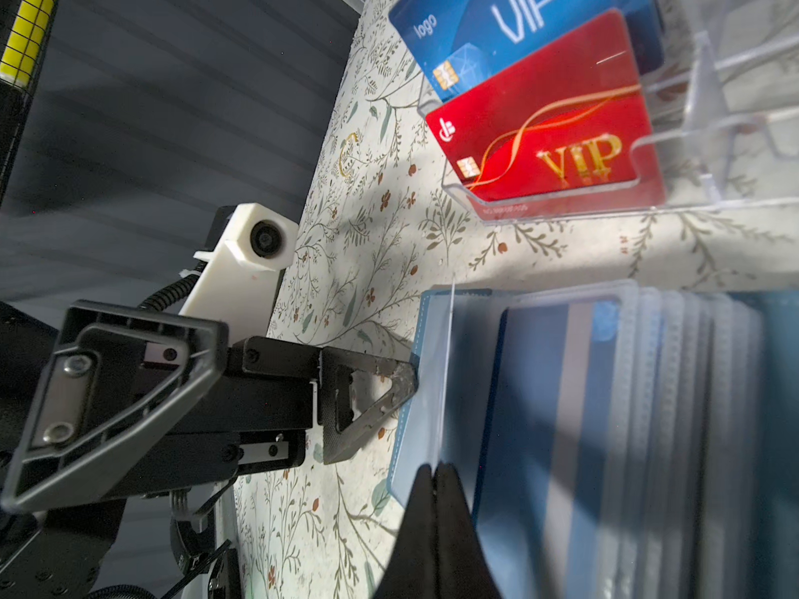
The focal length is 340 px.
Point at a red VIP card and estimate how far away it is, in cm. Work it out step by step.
Pixel: (541, 132)
Edge pixels: (520, 62), (590, 185)
Size in pixels = sqrt((590 - 520)^2 + (185 - 62)^2) = 142 px
True size: about 4.4 cm
Distance from the camera = focal length * true size / size in pixels = 340 * 4.4 / 142 = 10.5 cm
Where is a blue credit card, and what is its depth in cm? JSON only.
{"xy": [464, 38], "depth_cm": 12.1}
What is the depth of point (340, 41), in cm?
56.0
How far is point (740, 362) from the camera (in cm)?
7.1
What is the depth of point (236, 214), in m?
0.194
